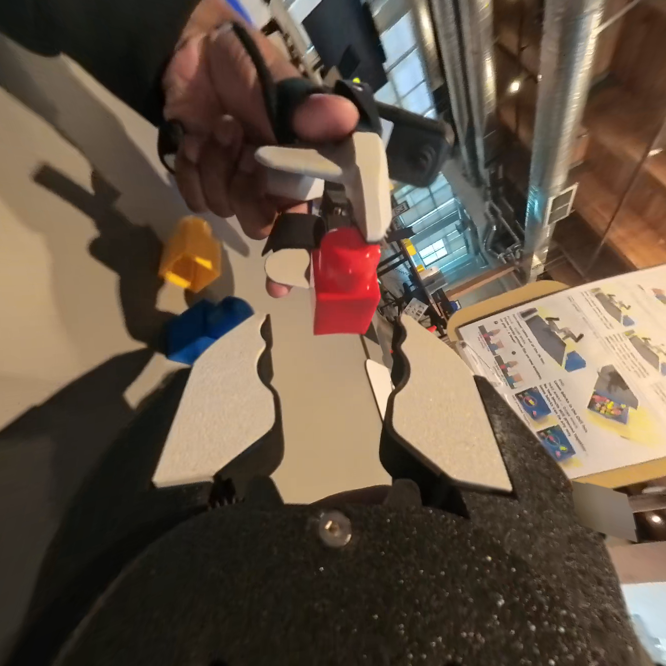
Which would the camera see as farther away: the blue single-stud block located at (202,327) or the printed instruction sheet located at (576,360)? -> the printed instruction sheet
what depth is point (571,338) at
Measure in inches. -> roughly 19.1 in
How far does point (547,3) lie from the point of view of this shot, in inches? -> roughly 85.4 in
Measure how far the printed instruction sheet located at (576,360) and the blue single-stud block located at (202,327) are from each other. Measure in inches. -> roughly 22.7 in
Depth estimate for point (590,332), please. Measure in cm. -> roughly 48.2 cm
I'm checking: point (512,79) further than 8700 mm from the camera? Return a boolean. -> false
